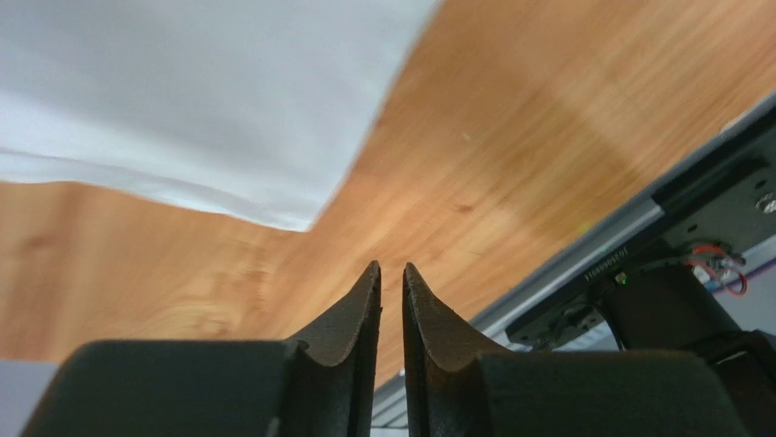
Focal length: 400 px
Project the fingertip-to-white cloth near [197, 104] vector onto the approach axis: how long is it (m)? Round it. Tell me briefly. Looks like 0.04 m.
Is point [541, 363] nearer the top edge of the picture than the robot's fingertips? No.
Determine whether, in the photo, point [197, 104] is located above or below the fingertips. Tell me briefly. In the photo, point [197, 104] is above the fingertips.
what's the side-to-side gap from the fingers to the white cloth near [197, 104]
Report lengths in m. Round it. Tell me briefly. It comes to 0.07 m to the left.
